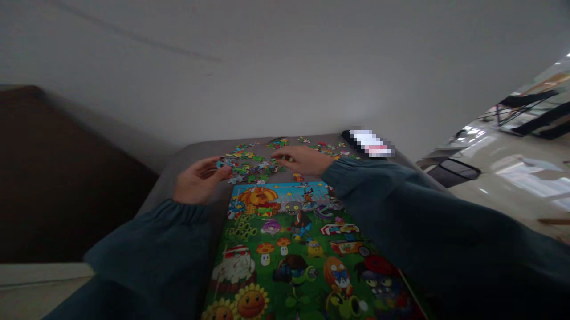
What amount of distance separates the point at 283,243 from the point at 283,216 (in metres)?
0.06

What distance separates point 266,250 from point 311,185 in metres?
0.19

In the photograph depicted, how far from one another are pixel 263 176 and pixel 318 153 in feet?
0.59

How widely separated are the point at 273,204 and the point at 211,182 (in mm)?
140

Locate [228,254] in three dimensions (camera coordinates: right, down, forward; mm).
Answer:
(-99, 205, 232)

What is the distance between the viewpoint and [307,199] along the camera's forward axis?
1.061 ft

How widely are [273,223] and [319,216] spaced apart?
0.10m

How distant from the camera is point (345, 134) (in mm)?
536

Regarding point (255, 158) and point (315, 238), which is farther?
point (255, 158)

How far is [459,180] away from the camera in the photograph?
1079 mm

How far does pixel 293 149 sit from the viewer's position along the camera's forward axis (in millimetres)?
273

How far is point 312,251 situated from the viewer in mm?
241

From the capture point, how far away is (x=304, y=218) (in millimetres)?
287

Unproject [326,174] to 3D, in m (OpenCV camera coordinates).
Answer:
(0.062, 0.030, 0.239)

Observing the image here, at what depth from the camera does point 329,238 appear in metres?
0.26

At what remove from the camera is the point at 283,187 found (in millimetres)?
349

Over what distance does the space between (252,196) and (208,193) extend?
108 millimetres

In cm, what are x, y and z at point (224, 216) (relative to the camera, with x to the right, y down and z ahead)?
(-12.7, 14.7, 28.0)

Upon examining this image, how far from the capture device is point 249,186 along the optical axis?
1.137 feet
